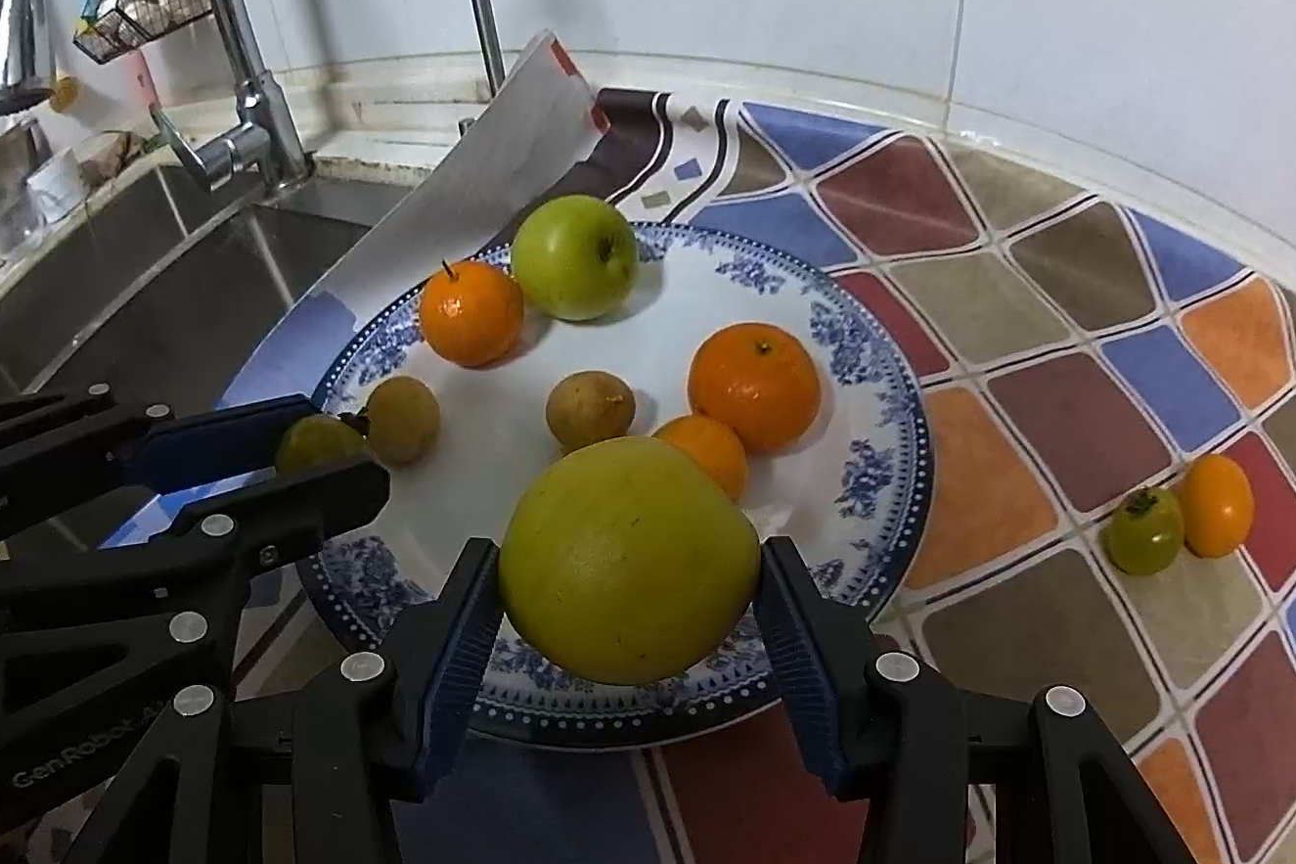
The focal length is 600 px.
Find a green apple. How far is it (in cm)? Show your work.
Pixel: (575, 257)
Edge pixels: (510, 259), (639, 259)
Size in the image = 639 − 510 = 129 px
True size ≈ 5.0 cm
Distance from the camera = focal length × true size / size in the image = 600 × 5.0 / 129 = 23.3 cm
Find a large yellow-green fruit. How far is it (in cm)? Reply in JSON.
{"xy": [630, 561], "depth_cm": 9.8}
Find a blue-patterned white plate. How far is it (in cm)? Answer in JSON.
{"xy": [865, 341], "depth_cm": 20.9}
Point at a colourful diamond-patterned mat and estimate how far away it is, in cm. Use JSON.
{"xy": [1109, 321], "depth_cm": 22.2}
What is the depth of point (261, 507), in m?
0.109
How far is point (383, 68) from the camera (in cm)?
43.1
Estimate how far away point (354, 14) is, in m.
0.402
